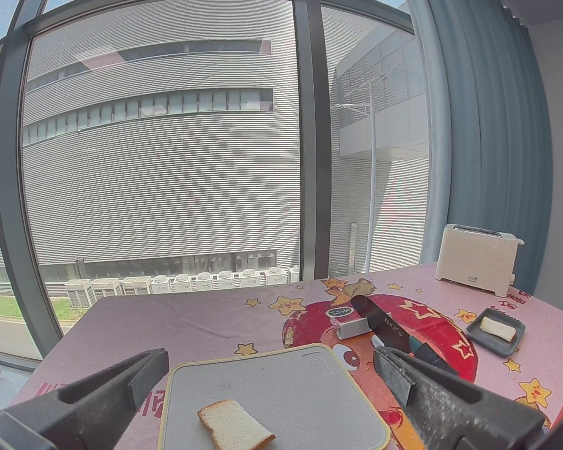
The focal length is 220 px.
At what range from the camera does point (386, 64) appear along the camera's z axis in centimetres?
90.4

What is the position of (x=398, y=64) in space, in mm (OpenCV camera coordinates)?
(596, -813, 917)

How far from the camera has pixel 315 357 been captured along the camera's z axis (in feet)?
1.028

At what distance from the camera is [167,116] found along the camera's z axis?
0.764 meters

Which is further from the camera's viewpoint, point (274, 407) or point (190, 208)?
point (190, 208)

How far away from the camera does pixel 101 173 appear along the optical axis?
74.0 centimetres

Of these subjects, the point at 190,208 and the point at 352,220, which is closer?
the point at 190,208

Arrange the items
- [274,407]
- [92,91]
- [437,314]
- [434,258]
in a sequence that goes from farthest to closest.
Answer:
1. [434,258]
2. [92,91]
3. [437,314]
4. [274,407]

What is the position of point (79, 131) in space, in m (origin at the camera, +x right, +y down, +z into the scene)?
(-0.845, -0.426, 0.686)

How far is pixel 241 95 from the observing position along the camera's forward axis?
818mm

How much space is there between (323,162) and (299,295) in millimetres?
543

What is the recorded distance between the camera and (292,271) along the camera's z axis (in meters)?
1.019

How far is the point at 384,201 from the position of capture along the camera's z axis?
1.014 m

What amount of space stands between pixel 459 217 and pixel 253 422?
3.733 ft

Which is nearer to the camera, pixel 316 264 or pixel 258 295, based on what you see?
pixel 258 295

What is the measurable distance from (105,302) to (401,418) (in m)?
0.655

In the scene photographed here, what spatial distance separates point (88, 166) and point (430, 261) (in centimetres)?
160.5

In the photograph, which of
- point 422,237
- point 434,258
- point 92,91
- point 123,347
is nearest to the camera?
point 123,347

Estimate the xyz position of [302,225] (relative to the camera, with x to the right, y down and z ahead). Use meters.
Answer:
(0.092, 0.001, 0.989)

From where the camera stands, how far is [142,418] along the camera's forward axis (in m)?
0.179

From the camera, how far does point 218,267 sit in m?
0.947

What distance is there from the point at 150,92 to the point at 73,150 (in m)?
0.424

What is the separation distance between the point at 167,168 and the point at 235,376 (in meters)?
0.803
